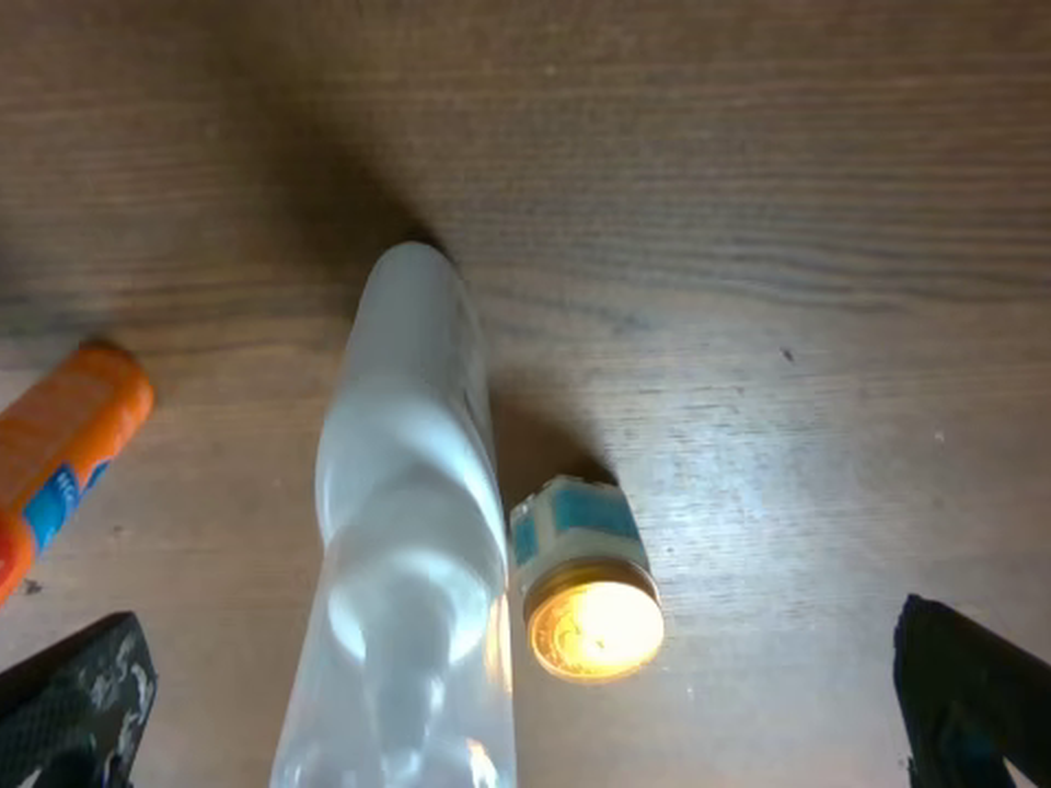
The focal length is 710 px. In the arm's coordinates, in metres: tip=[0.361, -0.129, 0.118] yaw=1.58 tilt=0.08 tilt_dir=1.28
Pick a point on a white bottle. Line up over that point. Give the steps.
White bottle: at (399, 719)
Where the gripper would land: (487, 605)
Offset right in the image ≈ -0.013 m
Offset up in the image ≈ -0.004 m
Image right, in the arm's axes = (cos(yaw), sin(yaw)) = (cos(1.58), sin(1.58)) = (-0.009, 1.000)
Image up, in the arm's axes = (-sin(yaw), cos(yaw)) = (-1.000, -0.009)
Move = offset right * image right + offset up * image up = -0.013 * (-0.009, 1.000) + (-0.004) * (-1.000, -0.009) = (0.004, -0.013) m
Target = tip + move = (0.361, -0.129) + (0.004, -0.013) = (0.365, -0.142) m
Length of the move = sqrt(0.004^2 + (-0.013)^2) = 0.014 m
Already lined up (within 0.02 m)? 0.014 < 0.02, so yes
